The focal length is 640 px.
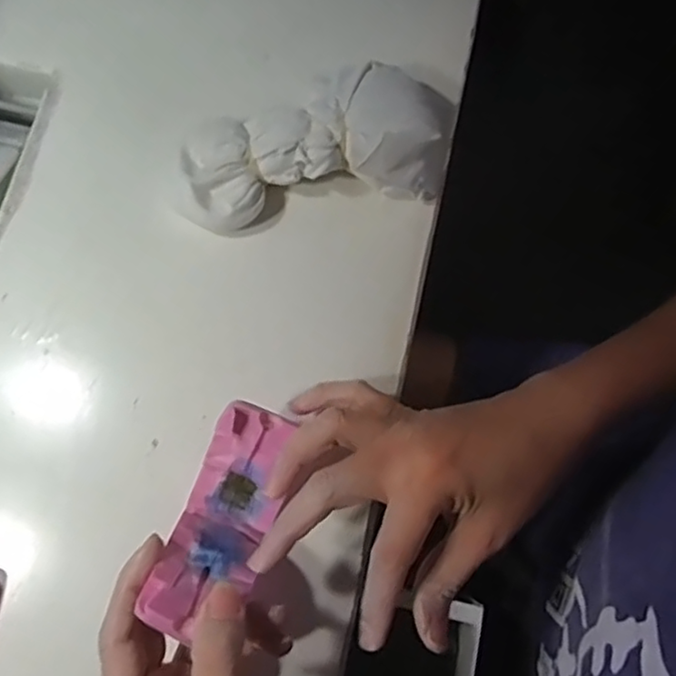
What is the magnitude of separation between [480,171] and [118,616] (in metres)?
0.96

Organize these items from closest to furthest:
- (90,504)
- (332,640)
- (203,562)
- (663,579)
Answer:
(663,579)
(203,562)
(332,640)
(90,504)

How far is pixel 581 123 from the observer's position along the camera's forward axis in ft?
3.34

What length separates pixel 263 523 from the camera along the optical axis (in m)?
0.34

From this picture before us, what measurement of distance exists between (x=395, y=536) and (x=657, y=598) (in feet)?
0.37

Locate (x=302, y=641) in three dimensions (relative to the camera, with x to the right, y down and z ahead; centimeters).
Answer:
(-1.9, 16.1, 34.2)

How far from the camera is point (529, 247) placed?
42.27 inches

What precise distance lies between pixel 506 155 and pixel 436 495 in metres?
0.90

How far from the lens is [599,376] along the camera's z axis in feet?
1.06

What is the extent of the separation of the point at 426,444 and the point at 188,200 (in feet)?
0.64

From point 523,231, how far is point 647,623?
0.88 metres

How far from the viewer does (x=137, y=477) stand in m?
0.89

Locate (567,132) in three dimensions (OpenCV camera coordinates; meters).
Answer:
(0.366, -0.329, 1.029)

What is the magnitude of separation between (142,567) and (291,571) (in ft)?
0.29

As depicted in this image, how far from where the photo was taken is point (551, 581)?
1.435 ft

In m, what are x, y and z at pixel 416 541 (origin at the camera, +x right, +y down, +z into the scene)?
(0.035, 0.090, 0.285)

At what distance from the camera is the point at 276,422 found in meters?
0.32

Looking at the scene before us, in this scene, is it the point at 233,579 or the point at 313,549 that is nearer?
the point at 233,579

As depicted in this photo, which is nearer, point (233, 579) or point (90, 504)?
point (233, 579)

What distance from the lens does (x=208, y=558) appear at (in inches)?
12.10

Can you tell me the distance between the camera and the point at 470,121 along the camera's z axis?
1077mm

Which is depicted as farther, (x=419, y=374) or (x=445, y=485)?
(x=419, y=374)

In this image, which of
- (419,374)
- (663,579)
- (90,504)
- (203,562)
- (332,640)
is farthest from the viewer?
(90,504)
